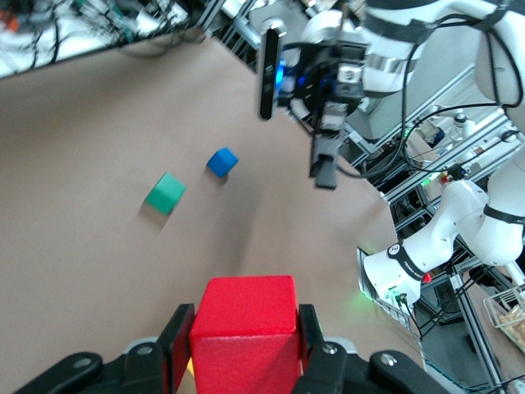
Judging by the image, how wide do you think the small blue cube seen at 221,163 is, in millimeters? The span of the small blue cube seen at 221,163 from edge to edge is 65 mm.
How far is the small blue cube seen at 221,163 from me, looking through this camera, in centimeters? Seen from the camera, the small blue cube seen at 221,163 lies at a depth of 77.2 cm.
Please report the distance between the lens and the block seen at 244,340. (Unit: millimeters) In this image, the depth of the block seen at 244,340 is roughly 135 mm.
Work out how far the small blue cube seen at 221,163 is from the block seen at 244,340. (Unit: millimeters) In the real scene, the small blue cube seen at 221,163 and the block seen at 244,340 are separated by 662 mm, point to point.
